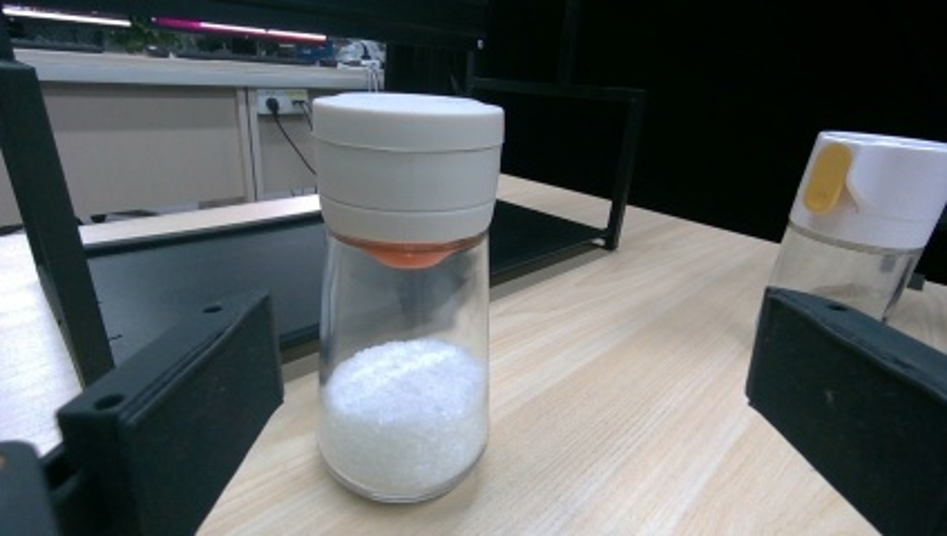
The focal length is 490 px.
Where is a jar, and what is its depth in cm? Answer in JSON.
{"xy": [405, 146], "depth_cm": 12.9}
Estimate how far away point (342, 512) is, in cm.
16.8
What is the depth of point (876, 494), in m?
0.066
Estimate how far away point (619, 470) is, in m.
0.187
